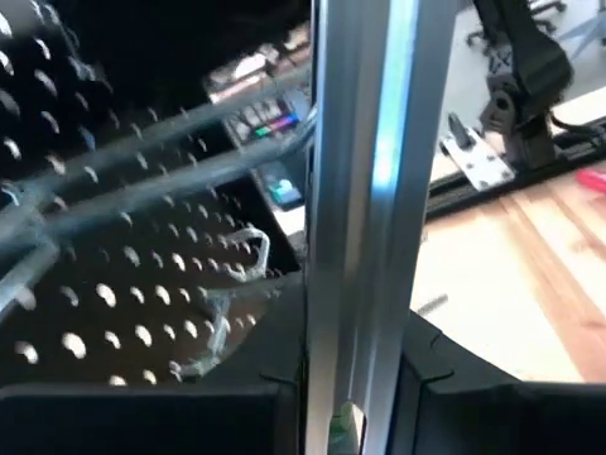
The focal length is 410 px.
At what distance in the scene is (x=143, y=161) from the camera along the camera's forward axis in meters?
0.212

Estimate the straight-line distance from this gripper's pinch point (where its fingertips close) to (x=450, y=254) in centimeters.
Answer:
43.7

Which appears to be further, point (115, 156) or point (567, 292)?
point (567, 292)

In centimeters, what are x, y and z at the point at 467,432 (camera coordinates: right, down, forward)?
(2.0, 2.4, 4.8)

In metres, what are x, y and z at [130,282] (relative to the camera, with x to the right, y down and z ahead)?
(-0.075, 0.024, 0.176)

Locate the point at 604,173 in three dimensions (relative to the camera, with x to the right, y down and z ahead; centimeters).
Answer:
(35.3, -6.3, 47.9)

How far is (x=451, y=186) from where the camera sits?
1.949 feet

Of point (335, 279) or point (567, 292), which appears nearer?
point (335, 279)

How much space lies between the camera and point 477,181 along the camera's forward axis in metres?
0.561

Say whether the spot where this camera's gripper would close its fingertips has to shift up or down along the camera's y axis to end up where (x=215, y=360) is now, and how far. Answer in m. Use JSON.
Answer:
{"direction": "down", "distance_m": 0.047}

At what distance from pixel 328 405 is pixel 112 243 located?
136mm

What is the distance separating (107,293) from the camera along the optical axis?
0.532ft

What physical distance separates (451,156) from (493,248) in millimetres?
219

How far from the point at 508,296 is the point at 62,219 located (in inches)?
16.35

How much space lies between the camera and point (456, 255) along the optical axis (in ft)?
1.647

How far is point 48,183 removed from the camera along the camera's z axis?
0.493 ft

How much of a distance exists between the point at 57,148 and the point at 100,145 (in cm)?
2.5

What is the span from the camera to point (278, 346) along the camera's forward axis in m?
0.069

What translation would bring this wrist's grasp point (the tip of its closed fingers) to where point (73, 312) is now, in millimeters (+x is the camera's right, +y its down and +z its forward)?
(-91, 10, 34)

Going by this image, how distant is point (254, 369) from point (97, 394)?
30 mm

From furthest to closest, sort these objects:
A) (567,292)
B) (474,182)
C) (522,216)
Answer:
(474,182), (522,216), (567,292)

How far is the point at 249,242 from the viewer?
0.990ft

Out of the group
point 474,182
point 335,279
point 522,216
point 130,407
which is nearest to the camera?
point 130,407

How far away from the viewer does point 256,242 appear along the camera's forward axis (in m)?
0.311

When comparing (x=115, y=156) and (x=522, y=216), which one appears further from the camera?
(x=522, y=216)

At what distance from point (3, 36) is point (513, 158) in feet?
1.835

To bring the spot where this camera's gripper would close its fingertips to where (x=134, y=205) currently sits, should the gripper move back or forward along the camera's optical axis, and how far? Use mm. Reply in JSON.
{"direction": "forward", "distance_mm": 85}
